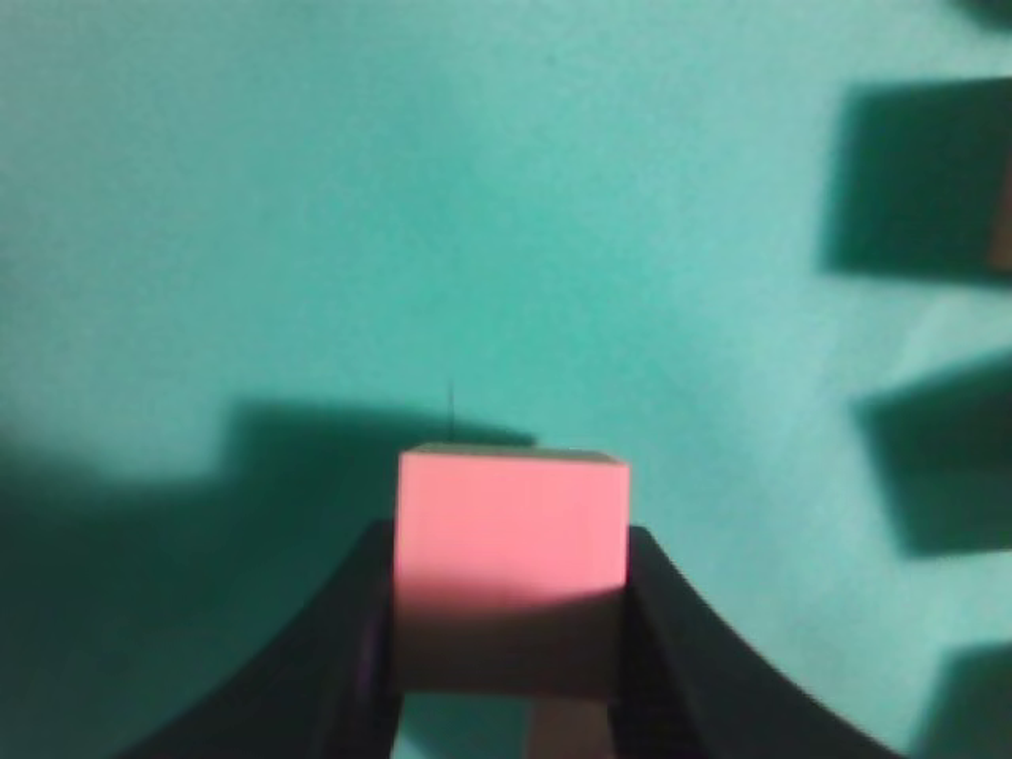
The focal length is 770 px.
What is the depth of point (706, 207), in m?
0.135
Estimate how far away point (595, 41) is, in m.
0.132
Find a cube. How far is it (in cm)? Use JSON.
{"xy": [511, 544], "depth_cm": 9.9}
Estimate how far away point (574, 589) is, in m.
0.099
